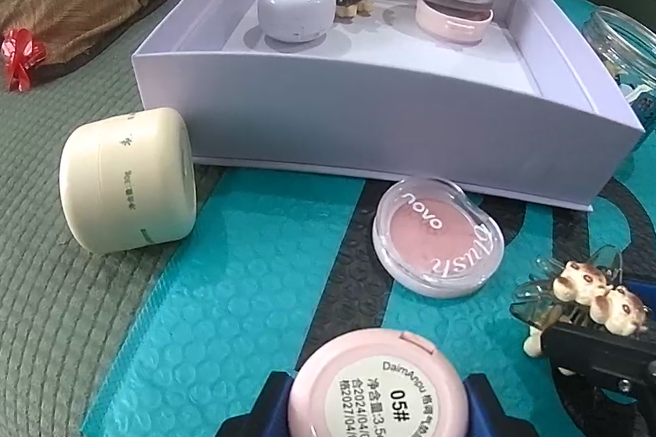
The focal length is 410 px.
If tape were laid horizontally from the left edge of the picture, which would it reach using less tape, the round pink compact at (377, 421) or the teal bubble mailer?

the teal bubble mailer

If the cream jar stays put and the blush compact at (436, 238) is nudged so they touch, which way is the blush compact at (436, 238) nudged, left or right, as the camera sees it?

left

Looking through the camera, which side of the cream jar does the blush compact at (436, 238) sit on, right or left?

right

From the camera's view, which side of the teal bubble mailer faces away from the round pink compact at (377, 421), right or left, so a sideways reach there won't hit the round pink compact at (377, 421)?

left

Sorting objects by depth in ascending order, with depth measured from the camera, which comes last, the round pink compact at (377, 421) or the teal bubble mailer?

the teal bubble mailer

